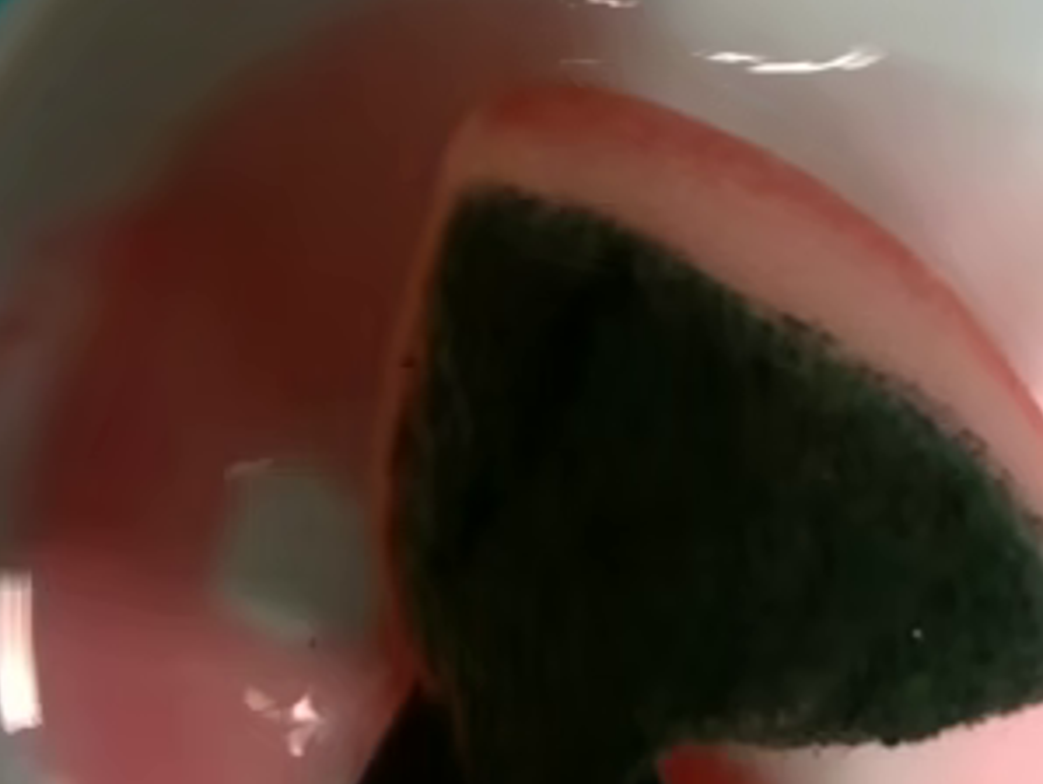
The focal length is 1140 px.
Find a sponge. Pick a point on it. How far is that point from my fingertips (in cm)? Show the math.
Where the fingertips would meet: at (497, 730), depth ≈ 9.5 cm
Sponge: at (750, 537), depth ≈ 7.5 cm
Ahead = object depth − fingertip depth = 7.5 − 9.5 = -2.0 cm
Right of the fingertips ≈ 1.7 cm
Down from the fingertips ≈ -2.0 cm
Distance = √(ahead² + right² + down²) = √((-2.0)² + 1.7² + (-2.0)²) = 3.3 cm
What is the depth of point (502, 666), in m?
0.074
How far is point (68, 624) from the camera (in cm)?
9.8
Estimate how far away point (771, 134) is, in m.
0.086
